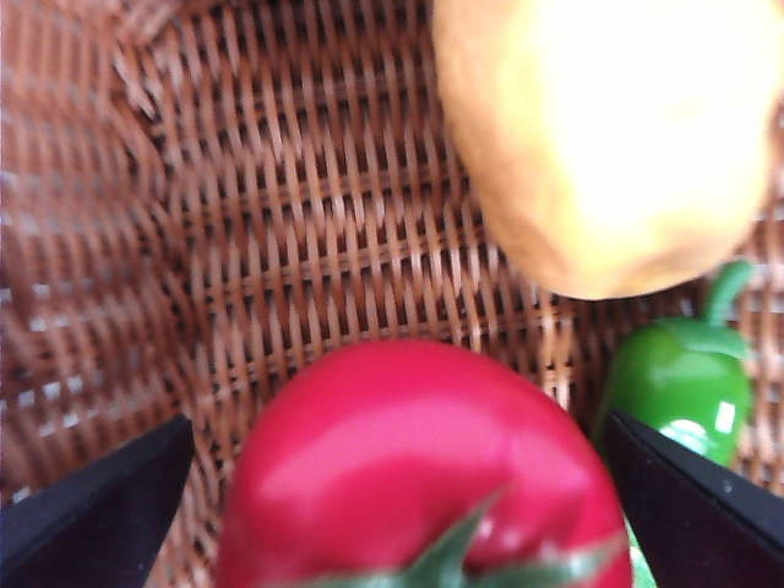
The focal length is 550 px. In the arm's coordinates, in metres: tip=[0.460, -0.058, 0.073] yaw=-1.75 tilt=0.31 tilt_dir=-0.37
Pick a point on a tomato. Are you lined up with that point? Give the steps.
Tomato: at (423, 472)
Going straight down, the gripper lands at: (405, 428)
Offset right in the picture ≈ 0.000 m
Offset up in the picture ≈ 0.004 m
Picture right, in the arm's axes = (cos(yaw), sin(yaw)) = (cos(-1.75), sin(-1.75)) = (-0.178, -0.984)
Picture up, in the arm's axes = (-sin(yaw), cos(yaw)) = (0.984, -0.178)
Move = offset right × picture right + offset up × picture up = 0.000 × (-0.178, -0.984) + 0.004 × (0.984, -0.178) = (0.004, -0.001) m
Target = tip + move = (0.460, -0.058) + (0.004, -0.001) = (0.464, -0.059) m
Distance to move = √(0.004² + (-0.001)²) = 0.004 m
Lined up (within 0.02 m)? 0.004 < 0.02, so yes
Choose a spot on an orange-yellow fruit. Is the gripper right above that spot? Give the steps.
Orange-yellow fruit: at (608, 136)
Going straight down, the gripper lands at: (405, 428)
Offset right in the picture ≈ 0.033 m
Offset up in the picture ≈ 0.058 m
Picture right, in the arm's axes = (cos(yaw), sin(yaw)) = (cos(-1.75), sin(-1.75)) = (-0.178, -0.984)
Picture up, in the arm's axes = (-sin(yaw), cos(yaw)) = (0.984, -0.178)
Move = offset right × picture right + offset up × picture up = 0.033 × (-0.178, -0.984) + 0.058 × (0.984, -0.178) = (0.051, -0.043) m
Target = tip + move = (0.460, -0.058) + (0.051, -0.043) = (0.511, -0.101) m
Distance to move = √(0.051² + (-0.043)²) = 0.067 m
Lined up (within 0.02 m)? 0.067 ≥ 0.02, so no
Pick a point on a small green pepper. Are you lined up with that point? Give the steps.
Small green pepper: at (680, 386)
Going straight down, the gripper lands at: (405, 428)
Offset right in the picture ≈ 0.063 m
Offset up in the picture ≈ 0.008 m
Picture right, in the arm's axes = (cos(yaw), sin(yaw)) = (cos(-1.75), sin(-1.75)) = (-0.178, -0.984)
Picture up, in the arm's axes = (-sin(yaw), cos(yaw)) = (0.984, -0.178)
Move = offset right × picture right + offset up × picture up = 0.063 × (-0.178, -0.984) + 0.008 × (0.984, -0.178) = (-0.003, -0.063) m
Target = tip + move = (0.460, -0.058) + (-0.003, -0.063) = (0.457, -0.121) m
Distance to move = √((-0.003)² + (-0.063)²) = 0.063 m
Lined up (within 0.02 m)? 0.063 ≥ 0.02, so no
